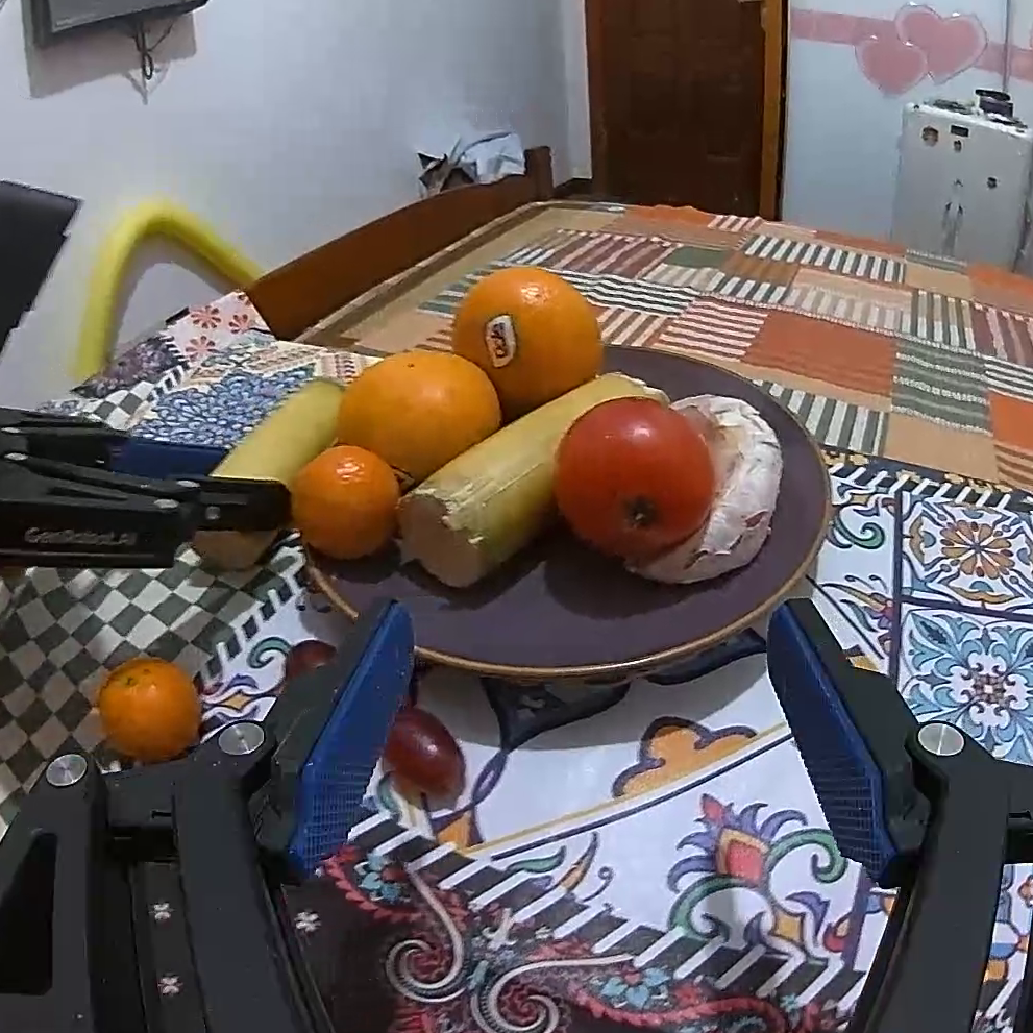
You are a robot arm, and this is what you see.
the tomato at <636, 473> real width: 0.047 meters
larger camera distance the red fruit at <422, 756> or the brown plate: The brown plate
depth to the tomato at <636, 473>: 0.182 meters
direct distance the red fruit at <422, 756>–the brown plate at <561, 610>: 0.065 meters
